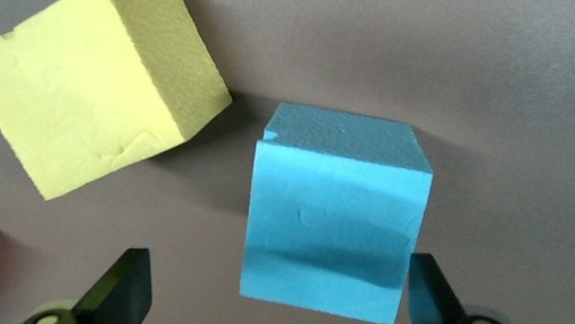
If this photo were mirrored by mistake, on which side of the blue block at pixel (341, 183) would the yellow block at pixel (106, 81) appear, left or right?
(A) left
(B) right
B
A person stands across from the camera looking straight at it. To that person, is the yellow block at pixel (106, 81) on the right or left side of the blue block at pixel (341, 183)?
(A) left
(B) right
B
